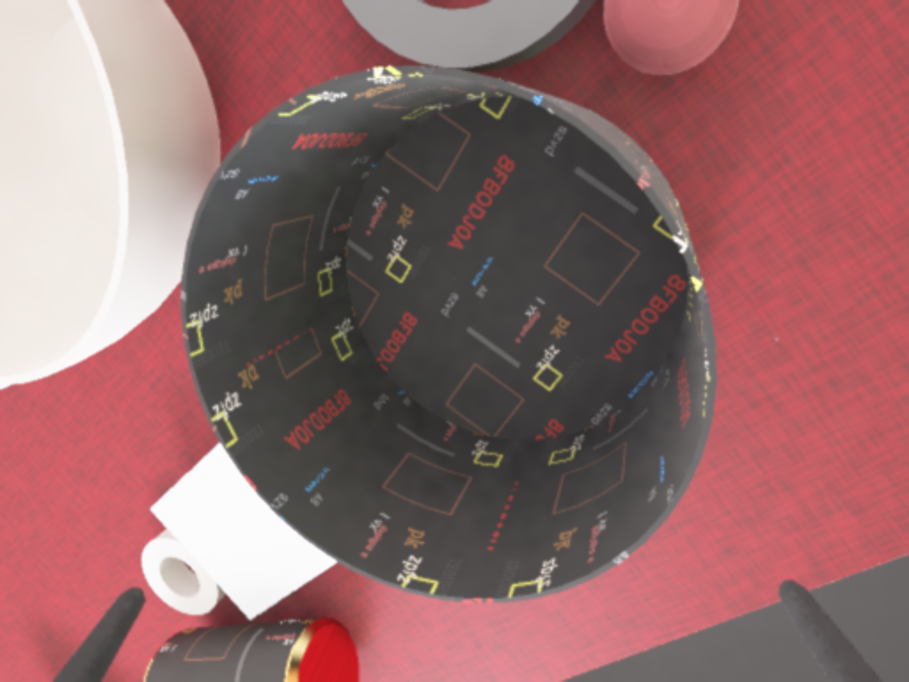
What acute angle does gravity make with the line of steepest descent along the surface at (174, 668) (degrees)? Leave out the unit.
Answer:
31
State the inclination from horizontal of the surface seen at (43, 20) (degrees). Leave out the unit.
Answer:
48
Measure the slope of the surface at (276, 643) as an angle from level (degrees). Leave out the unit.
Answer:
80
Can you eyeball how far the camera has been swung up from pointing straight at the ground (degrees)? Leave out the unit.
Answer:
27
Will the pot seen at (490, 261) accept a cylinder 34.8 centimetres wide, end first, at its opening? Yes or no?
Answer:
no
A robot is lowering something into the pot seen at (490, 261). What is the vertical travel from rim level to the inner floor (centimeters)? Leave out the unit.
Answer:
10.7
